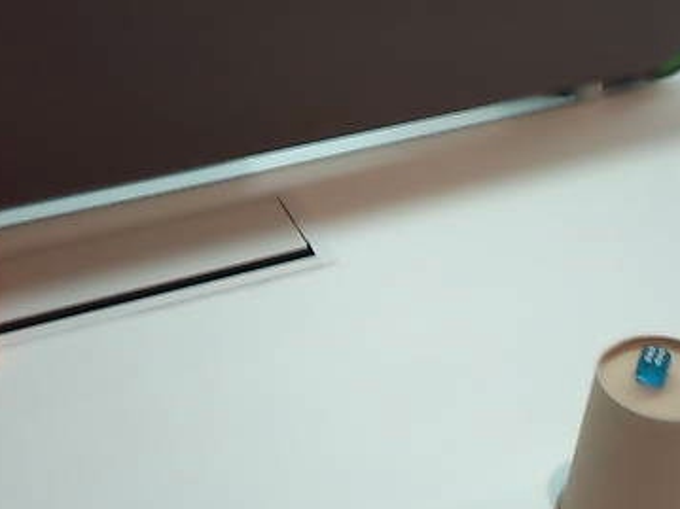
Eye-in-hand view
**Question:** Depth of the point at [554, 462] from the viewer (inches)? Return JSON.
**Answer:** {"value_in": 16.7}

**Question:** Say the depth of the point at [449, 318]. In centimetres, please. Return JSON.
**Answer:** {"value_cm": 52.6}

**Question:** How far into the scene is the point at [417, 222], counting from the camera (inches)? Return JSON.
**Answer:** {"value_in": 24.6}

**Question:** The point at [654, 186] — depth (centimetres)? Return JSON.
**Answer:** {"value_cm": 64.5}

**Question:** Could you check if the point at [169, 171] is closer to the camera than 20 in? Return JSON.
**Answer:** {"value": false}

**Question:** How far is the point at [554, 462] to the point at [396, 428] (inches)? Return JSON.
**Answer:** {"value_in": 3.3}

